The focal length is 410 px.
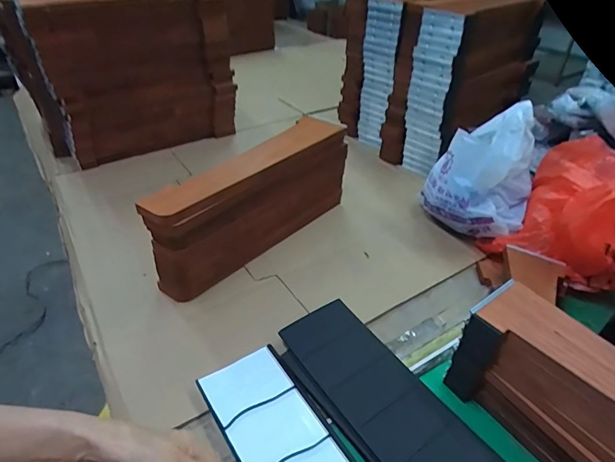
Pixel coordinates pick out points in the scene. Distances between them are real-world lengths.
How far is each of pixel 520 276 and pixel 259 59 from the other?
1471 millimetres

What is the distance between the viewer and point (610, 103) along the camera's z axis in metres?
0.622

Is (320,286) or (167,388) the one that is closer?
(167,388)

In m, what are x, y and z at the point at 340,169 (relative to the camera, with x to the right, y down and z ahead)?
(0.059, -0.108, 0.721)

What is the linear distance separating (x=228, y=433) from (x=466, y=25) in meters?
0.698

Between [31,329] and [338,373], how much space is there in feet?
4.468

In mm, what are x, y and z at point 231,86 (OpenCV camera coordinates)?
(-176, -335, 947)

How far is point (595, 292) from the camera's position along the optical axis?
580mm

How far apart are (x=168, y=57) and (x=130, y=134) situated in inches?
7.34

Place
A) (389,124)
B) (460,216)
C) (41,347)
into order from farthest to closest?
(41,347)
(389,124)
(460,216)

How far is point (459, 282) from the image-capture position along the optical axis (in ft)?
2.031

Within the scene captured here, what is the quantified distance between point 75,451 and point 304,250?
42.0cm

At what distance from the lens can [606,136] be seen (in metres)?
0.677

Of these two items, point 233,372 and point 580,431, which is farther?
point 233,372

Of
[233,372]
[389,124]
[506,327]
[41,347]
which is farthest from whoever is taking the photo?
[41,347]

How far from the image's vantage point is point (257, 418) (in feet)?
1.419

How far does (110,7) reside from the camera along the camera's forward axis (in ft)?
2.466

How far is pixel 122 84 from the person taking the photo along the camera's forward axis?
33.00 inches

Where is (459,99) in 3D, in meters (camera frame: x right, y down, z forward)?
(0.288, -0.247, 0.771)

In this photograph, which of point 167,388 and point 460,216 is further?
point 460,216

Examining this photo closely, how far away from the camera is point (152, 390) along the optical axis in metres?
0.474

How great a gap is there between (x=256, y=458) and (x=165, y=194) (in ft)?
1.009

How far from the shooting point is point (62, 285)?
1.543 m
